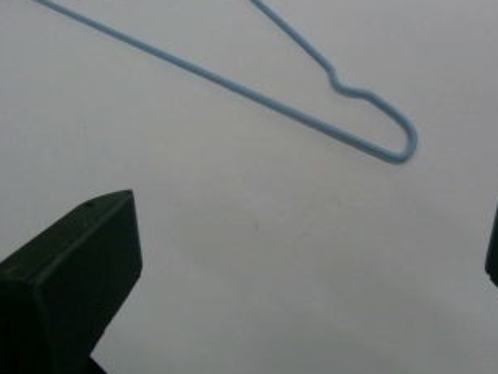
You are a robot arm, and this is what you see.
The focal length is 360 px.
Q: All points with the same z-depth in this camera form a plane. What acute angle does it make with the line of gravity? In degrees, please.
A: ~58°
